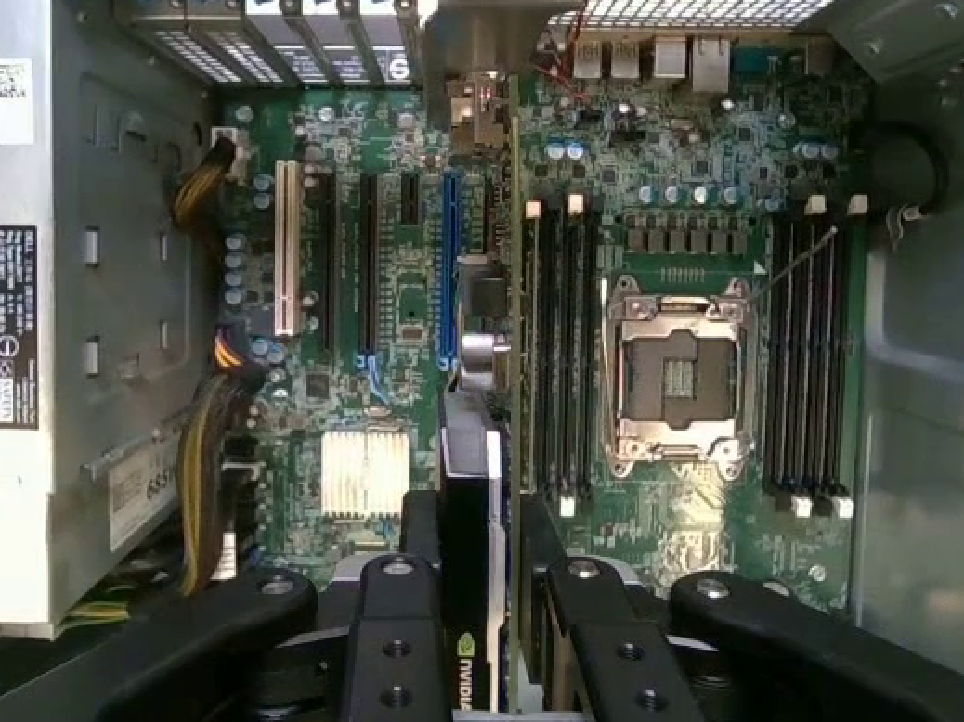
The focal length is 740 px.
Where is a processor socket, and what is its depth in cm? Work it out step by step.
Pixel: (684, 383)
Edges: (678, 460), (681, 295)
Size in the image = √((681 − 678)² + (460 − 295)²) = 165 px
Physical size ≈ 8.3 cm
Depth = focal length × physical size ÷ size in the image = 740 × 8.3 ÷ 165 = 37.2 cm
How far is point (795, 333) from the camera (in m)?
0.362
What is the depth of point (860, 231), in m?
0.363
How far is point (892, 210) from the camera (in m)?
0.344
